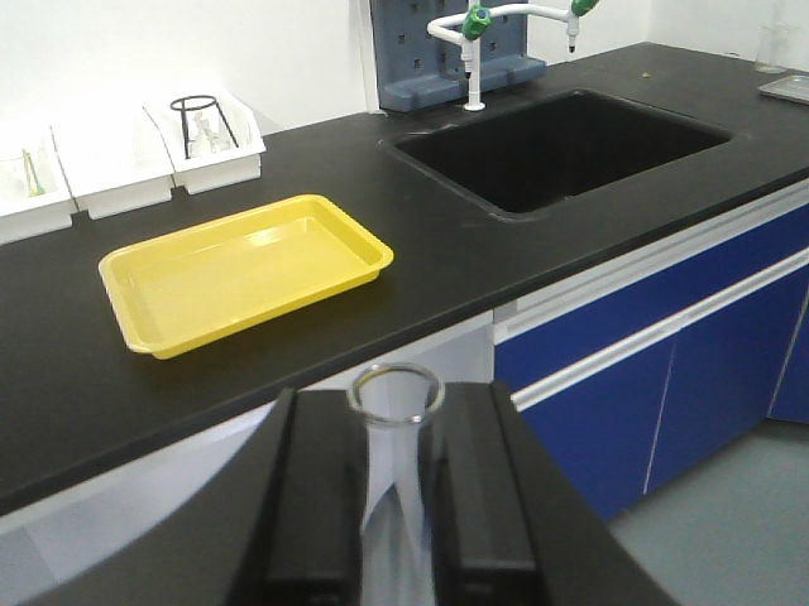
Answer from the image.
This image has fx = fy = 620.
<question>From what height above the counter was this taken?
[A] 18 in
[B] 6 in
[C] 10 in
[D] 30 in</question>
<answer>[A]</answer>
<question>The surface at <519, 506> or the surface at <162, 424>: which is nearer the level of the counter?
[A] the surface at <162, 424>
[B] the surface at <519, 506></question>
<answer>[A]</answer>
